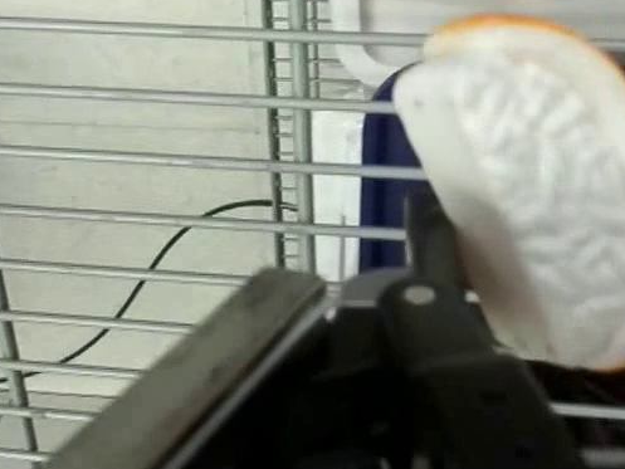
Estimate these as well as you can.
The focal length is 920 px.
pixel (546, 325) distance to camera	148 mm.
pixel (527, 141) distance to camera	141 mm.
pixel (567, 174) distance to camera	140 mm.
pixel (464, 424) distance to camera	95 mm.
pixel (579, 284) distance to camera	143 mm.
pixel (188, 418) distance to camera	104 mm.
